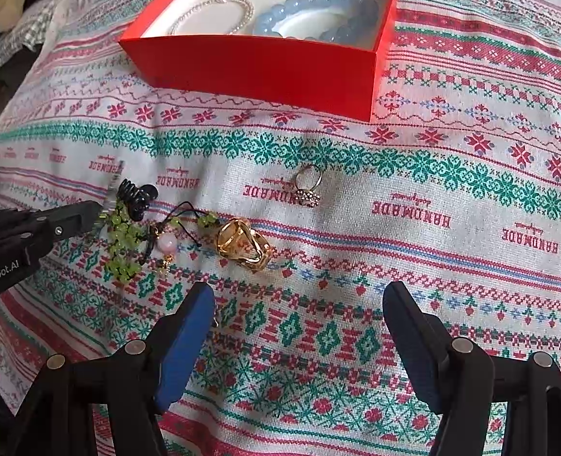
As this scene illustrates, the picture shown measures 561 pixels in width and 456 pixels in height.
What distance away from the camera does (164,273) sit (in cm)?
16.0

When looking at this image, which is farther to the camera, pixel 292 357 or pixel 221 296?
pixel 221 296

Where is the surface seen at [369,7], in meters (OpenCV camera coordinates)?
(0.053, -0.135, 0.141)

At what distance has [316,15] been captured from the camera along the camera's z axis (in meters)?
0.15

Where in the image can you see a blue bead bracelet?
(323,16)

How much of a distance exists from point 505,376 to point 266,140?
0.16m

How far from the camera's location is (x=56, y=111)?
0.700ft

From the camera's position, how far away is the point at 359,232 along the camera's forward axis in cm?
14.5

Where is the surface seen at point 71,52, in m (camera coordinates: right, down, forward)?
(-0.278, -0.219, 0.264)

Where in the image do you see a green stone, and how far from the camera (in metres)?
[121, 242], 0.171 metres

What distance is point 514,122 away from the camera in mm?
137

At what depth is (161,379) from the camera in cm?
6.8

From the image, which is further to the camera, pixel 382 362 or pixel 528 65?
pixel 528 65

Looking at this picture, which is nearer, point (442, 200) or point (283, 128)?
point (442, 200)

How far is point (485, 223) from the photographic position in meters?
0.13

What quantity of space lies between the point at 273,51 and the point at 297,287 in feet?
0.40

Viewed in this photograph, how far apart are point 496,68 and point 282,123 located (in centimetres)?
16.6

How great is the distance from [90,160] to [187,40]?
12.3 cm

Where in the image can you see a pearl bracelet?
[217,13]

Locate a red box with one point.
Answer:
[261, 69]

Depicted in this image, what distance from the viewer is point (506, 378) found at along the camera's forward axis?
0.190 feet
